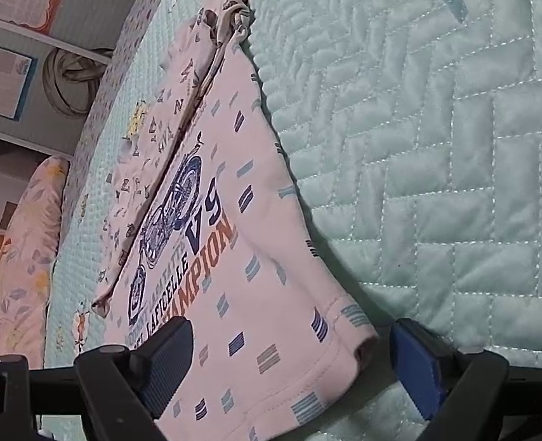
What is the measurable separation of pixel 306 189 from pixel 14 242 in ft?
5.57

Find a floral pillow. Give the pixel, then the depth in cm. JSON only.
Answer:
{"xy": [26, 258], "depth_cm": 151.4}

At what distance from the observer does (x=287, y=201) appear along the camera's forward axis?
0.22 meters

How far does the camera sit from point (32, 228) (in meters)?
1.62

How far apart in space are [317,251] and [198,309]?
0.12 meters

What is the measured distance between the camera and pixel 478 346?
0.400 feet

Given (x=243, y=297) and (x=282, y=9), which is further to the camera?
(x=282, y=9)

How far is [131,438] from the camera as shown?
0.210ft

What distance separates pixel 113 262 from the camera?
1.724 ft

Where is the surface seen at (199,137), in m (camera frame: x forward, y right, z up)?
(0.384, -0.059, 0.068)

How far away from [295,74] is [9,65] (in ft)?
8.88

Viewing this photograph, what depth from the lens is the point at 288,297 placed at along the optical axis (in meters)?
0.21

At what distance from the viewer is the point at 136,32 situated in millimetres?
1166

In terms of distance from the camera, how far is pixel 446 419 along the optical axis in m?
0.07

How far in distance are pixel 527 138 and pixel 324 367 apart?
0.11 meters

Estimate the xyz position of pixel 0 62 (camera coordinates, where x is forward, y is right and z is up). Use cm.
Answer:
(231.6, -157.4, 89.9)

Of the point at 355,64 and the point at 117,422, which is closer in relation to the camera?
the point at 117,422

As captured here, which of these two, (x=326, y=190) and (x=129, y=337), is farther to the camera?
(x=129, y=337)
